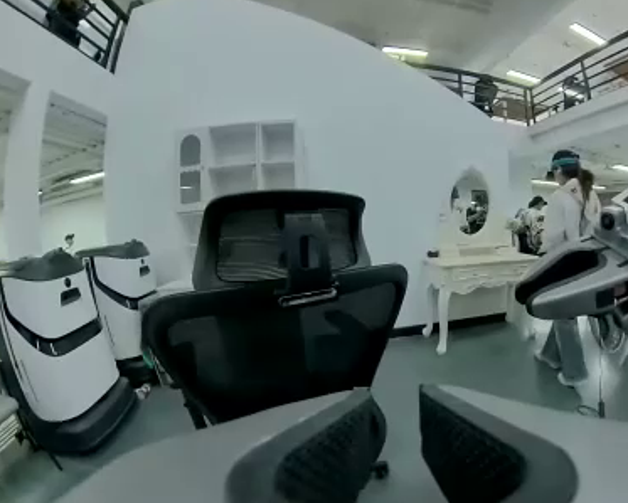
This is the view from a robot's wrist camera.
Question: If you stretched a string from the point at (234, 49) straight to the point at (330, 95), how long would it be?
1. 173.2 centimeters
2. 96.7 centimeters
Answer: 2

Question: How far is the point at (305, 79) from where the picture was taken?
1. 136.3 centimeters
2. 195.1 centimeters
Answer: 2

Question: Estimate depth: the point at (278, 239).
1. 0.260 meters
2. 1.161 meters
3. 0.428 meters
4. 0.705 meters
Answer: 3

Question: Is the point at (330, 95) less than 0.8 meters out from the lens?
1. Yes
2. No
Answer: 2

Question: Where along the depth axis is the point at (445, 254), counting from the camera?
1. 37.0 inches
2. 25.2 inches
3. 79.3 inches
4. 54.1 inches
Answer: 3

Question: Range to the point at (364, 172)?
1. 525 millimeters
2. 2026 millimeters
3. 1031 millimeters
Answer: 2

